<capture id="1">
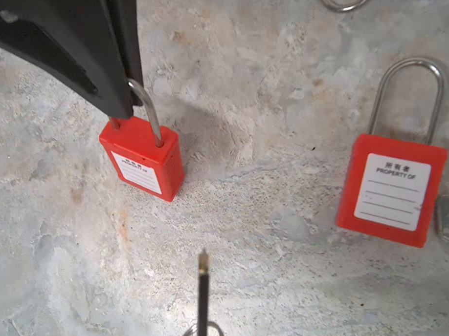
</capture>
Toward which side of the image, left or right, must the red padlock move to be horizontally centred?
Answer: left
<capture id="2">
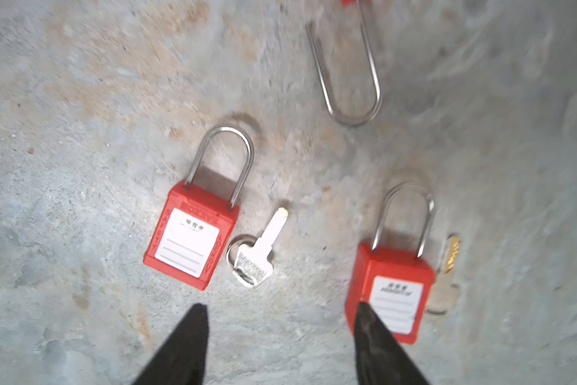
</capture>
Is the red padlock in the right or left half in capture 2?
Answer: left
